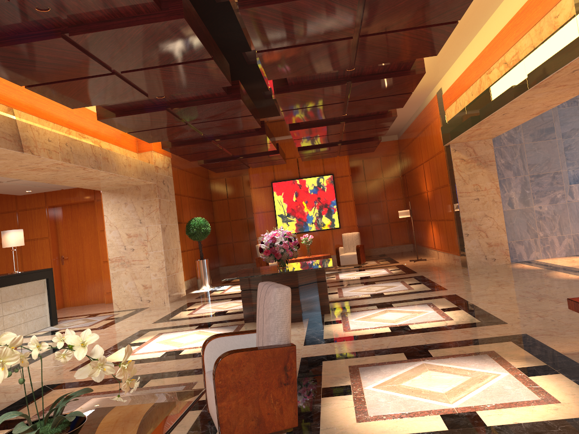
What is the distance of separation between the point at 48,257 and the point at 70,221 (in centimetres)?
106

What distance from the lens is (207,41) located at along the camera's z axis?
5289 millimetres

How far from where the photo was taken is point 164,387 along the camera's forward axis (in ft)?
15.7

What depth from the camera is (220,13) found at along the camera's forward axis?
20.8 feet

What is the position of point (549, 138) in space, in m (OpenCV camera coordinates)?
(5.69, -1.28, 10.97)

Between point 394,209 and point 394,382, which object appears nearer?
point 394,382

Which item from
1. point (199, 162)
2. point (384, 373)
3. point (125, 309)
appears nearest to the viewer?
point (384, 373)

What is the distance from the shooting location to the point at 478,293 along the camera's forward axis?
7.71 meters

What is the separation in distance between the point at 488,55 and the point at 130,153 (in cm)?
747

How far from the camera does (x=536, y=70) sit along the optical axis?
6.14 m

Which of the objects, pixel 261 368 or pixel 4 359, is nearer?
pixel 4 359

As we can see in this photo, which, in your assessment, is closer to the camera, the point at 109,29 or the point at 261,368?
the point at 261,368

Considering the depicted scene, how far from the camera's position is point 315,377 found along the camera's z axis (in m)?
4.48

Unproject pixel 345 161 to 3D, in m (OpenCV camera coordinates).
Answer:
(1.78, -1.13, 15.85)

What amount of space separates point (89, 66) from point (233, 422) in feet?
12.7

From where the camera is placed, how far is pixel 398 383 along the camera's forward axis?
4.05 m

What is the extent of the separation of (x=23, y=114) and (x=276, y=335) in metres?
5.69

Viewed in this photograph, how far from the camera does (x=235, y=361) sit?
3260 mm

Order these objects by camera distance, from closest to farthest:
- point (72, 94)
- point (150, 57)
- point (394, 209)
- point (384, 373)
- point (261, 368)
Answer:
point (261, 368) < point (384, 373) < point (150, 57) < point (72, 94) < point (394, 209)

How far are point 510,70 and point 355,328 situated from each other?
413 cm

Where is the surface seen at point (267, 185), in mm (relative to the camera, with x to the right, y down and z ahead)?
(-714, -380, 16011)

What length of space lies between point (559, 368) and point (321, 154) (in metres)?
10.5

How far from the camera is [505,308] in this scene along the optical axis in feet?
20.8
